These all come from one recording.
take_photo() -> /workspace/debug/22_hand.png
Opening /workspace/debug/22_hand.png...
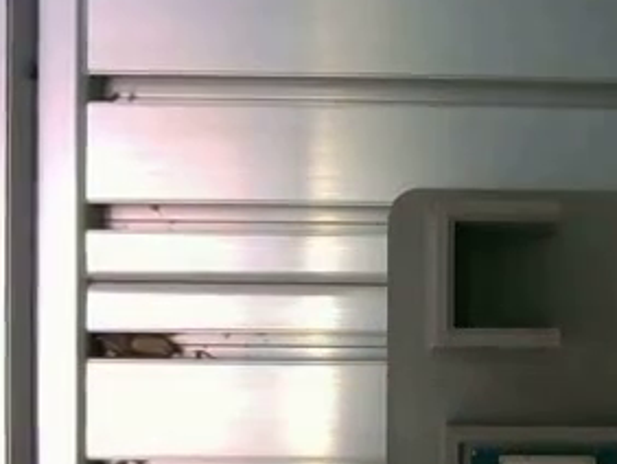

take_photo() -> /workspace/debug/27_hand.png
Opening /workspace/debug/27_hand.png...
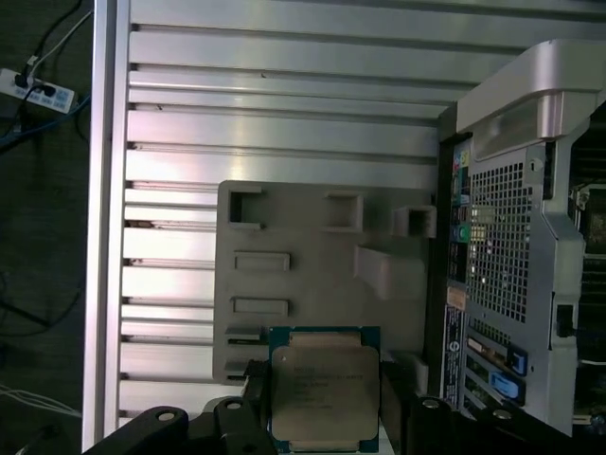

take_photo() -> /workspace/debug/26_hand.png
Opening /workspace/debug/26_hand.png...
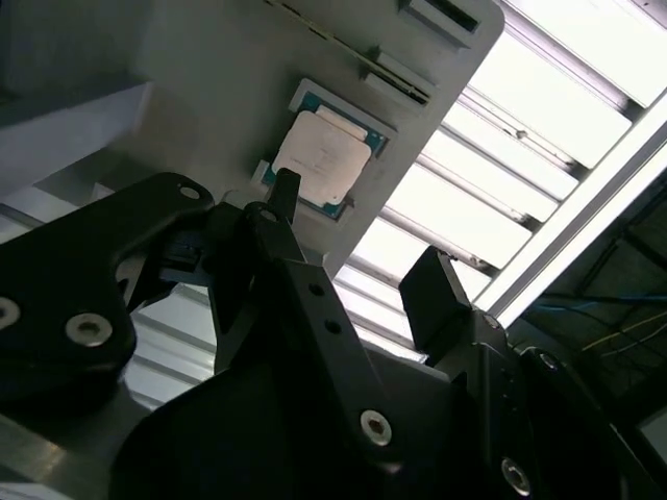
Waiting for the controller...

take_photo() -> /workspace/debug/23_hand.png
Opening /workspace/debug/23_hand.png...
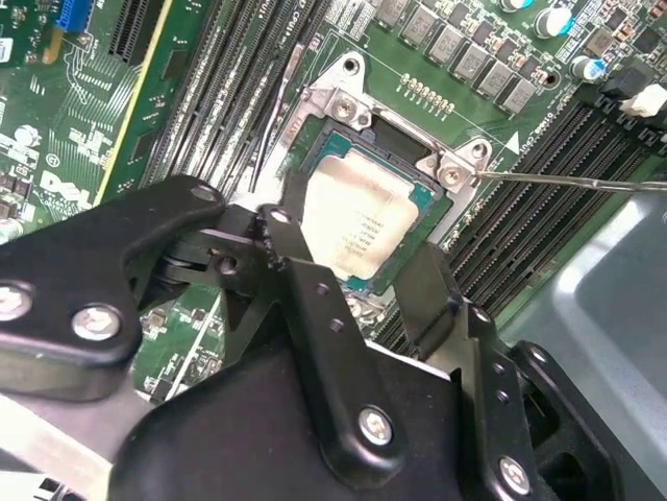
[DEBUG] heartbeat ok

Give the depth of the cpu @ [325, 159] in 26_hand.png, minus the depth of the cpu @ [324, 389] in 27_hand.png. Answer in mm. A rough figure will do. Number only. 74
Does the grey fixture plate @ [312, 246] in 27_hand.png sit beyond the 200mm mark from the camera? yep
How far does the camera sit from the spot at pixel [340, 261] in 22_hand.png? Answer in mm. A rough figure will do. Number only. 272
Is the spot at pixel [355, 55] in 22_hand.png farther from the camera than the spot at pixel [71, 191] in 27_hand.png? nope
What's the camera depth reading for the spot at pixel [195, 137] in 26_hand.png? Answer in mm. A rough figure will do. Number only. 227
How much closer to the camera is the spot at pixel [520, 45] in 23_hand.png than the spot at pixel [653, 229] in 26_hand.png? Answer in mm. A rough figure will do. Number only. 1012
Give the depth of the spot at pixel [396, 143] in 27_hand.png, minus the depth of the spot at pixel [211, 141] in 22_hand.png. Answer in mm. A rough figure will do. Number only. 105
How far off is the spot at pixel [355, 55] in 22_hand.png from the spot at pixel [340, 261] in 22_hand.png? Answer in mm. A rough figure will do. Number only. 64
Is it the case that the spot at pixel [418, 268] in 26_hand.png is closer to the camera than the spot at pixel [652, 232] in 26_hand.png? yep
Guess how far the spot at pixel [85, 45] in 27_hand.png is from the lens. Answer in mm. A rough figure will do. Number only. 1159
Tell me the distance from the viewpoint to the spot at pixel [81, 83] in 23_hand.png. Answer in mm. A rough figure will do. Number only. 148
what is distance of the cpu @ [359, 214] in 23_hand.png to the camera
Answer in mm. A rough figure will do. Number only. 160
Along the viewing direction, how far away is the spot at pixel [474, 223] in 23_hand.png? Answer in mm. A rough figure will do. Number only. 168
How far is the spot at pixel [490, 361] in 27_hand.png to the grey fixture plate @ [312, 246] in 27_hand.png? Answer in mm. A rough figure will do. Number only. 188
